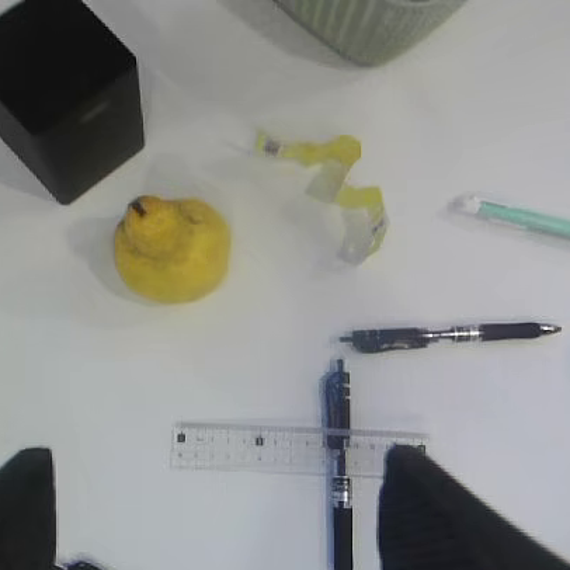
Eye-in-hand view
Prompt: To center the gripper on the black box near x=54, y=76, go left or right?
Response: left

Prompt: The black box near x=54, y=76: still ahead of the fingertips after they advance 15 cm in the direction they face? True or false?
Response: True

